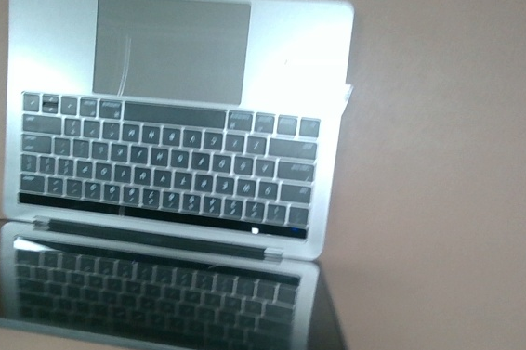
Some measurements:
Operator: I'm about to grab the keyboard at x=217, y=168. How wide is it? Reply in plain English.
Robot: Best guess: 10.0cm.
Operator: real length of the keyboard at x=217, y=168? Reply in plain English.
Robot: Estimated 26.9cm.
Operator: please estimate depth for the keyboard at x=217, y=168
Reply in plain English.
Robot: Estimated at 31.0cm.
